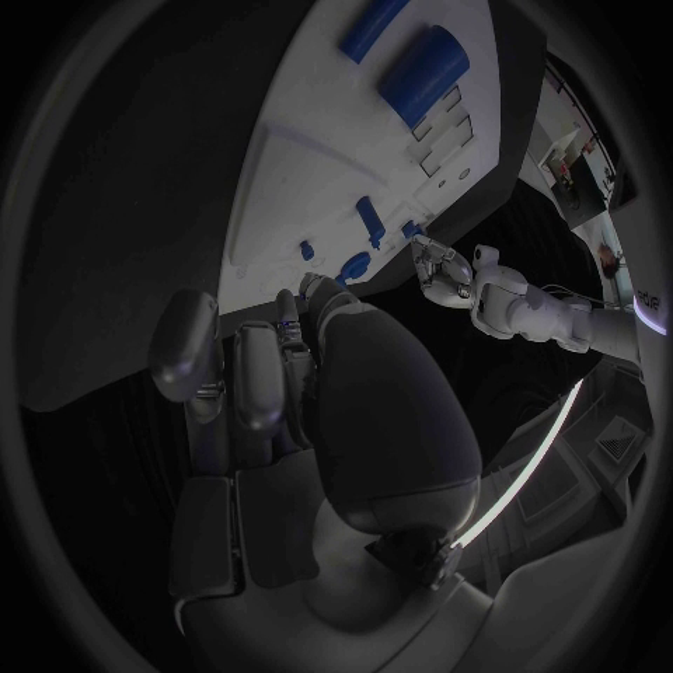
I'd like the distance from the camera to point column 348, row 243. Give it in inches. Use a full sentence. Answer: The depth of point column 348, row 243 is 9.7 inches.
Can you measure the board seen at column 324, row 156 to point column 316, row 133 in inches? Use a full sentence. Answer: A straight line from the board seen at column 324, row 156 to point column 316, row 133 would be 0.6 inches long.
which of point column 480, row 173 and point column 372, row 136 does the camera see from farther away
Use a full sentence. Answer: Checking point column 480, row 173 against point column 372, row 136, the farther from the camera turns out to be point column 480, row 173.
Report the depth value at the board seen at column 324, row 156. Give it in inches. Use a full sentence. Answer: Measured from the camera, the board seen at column 324, row 156 is 4.2 inches away.
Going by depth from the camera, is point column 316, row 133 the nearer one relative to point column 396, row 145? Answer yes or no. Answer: Yes
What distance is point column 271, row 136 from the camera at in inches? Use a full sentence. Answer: Looking through the camera, point column 271, row 136 is about 3.1 inches away.
